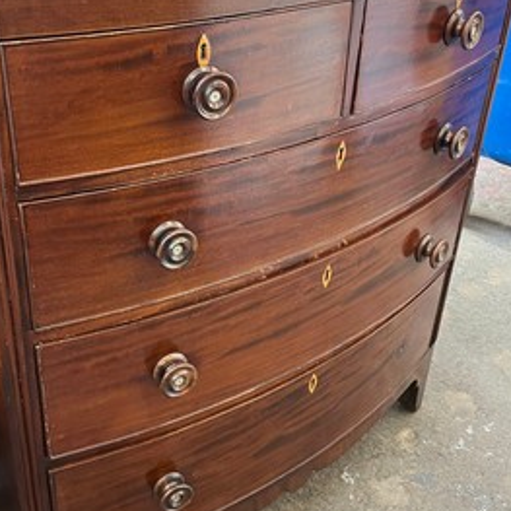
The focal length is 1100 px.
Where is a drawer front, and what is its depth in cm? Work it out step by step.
Location: (239, 210)
Endpoints: (30, 284), (476, 129)
Span in pixels = √((476 - 30)² + (284 - 129)²) = 472 px
Actual span ≈ 70.0 cm
Distance = focal length · actual span / span in pixels = 1100 · 70.0 / 472 = 163.1 cm
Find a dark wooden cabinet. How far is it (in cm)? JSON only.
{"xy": [173, 183], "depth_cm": 152.4}
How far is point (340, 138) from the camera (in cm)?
168.5
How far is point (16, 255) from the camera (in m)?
1.473
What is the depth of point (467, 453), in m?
2.398
